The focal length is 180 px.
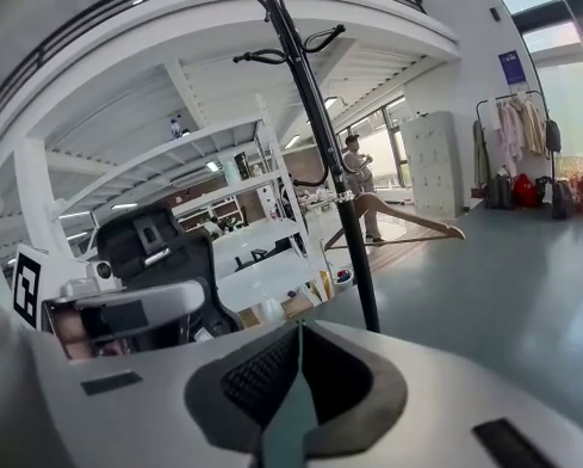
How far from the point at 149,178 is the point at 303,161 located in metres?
4.35

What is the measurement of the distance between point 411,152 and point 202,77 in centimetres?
361.6

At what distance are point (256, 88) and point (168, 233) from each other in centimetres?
291.6

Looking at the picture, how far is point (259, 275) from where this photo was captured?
1.68 metres

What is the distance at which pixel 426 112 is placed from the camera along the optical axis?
2.50m

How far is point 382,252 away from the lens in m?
2.23

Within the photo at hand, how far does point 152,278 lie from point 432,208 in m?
3.98

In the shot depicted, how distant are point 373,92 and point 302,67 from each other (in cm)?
459.9

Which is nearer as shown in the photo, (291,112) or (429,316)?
(429,316)

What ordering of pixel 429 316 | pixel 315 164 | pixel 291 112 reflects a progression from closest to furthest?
1. pixel 429 316
2. pixel 291 112
3. pixel 315 164

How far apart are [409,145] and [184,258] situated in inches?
153.48

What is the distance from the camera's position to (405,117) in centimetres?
318.2

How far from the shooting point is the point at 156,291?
0.11 m

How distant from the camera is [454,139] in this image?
2185mm

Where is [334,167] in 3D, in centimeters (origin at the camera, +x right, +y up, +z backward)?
(10.7, 16.6, -42.8)

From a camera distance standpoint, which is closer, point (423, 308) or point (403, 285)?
point (423, 308)

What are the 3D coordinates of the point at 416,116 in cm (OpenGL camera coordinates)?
(244.4, 232.6, -272.0)

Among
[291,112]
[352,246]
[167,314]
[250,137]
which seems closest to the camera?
[167,314]

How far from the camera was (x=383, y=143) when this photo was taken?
4.06 m

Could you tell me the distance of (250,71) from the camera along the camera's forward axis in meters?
1.90

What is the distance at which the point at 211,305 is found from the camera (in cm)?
80.5

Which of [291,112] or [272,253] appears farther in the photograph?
[291,112]

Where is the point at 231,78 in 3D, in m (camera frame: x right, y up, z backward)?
(-0.818, 2.090, -1.922)
